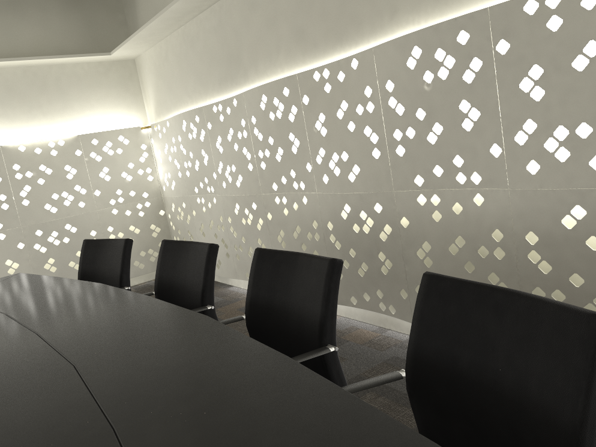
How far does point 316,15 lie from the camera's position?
2.71 metres

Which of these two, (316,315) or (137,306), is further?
(137,306)

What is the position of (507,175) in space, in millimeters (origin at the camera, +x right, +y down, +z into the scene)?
(773, -177, 1959)

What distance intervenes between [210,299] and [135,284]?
3.24 metres

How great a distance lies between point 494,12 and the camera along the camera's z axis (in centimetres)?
185

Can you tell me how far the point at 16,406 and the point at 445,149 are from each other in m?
1.74

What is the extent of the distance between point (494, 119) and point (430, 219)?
55 centimetres

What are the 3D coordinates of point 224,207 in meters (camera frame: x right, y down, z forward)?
(-0.54, -0.12, 3.93)

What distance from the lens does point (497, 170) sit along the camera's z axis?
199cm

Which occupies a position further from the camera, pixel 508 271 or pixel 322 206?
pixel 322 206

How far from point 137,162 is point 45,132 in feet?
2.53

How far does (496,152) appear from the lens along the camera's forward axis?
6.74 feet

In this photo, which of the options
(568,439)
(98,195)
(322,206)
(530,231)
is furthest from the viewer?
(98,195)

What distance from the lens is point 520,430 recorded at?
0.88m

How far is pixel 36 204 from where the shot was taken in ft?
14.1

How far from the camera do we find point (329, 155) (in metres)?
2.77

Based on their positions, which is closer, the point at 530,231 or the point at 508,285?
the point at 530,231

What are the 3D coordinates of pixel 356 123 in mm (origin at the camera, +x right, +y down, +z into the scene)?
(280, -482, 2557)

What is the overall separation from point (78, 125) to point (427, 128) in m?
3.45

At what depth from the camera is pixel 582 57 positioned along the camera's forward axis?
1716 millimetres

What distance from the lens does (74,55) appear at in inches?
171

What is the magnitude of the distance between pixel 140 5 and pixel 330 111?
2631mm

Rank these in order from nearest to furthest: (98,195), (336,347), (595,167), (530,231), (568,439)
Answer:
(568,439) < (336,347) < (595,167) < (530,231) < (98,195)
